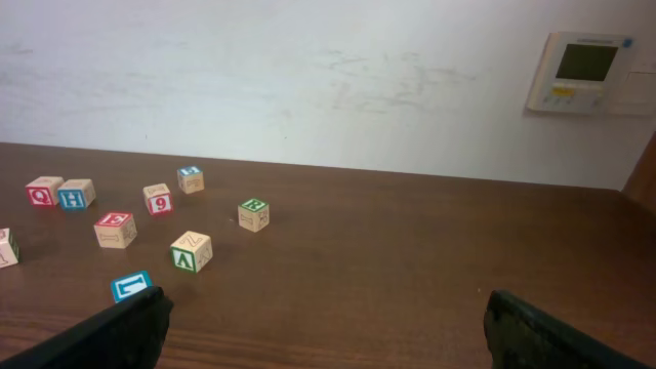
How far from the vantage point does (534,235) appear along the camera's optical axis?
47.7 cm

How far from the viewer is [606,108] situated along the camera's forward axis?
1.815ft

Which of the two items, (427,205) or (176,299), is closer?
(176,299)

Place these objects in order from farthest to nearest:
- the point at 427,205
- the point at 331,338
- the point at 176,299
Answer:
the point at 427,205 → the point at 176,299 → the point at 331,338

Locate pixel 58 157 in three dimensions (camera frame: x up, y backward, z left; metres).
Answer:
(0.047, -0.600, 0.485)

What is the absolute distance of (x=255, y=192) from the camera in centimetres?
53.3

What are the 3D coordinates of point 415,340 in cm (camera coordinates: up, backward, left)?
(-14.4, -30.2, -8.3)

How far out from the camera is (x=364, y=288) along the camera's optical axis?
1.175ft

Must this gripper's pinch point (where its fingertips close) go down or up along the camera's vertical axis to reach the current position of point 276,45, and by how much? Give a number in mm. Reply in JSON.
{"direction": "up", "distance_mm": 261}

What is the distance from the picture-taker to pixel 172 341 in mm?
284

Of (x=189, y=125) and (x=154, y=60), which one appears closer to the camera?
(x=154, y=60)

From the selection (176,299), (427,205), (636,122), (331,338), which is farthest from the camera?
(636,122)

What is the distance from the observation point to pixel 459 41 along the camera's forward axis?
528 mm

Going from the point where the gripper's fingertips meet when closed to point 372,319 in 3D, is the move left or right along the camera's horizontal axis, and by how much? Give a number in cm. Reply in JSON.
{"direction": "right", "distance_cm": 4.6}

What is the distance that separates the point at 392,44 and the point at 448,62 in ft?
0.321

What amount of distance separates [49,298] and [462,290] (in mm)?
419

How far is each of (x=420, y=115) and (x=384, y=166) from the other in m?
0.115

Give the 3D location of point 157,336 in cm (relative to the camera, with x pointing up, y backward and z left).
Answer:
(-4.1, -8.9, 4.5)

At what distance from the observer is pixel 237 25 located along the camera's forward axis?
1.746ft

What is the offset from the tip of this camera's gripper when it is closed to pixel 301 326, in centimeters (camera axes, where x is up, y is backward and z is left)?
(-9.8, -21.4, 2.1)

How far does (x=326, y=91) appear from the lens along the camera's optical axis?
1.888 feet

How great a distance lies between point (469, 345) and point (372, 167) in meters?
0.383

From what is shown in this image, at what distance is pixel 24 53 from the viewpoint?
56.3 cm

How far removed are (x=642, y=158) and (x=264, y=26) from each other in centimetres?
70.4

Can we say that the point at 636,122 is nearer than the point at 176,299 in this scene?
No

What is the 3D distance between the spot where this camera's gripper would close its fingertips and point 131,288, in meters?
0.271

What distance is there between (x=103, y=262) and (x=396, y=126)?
0.480 m
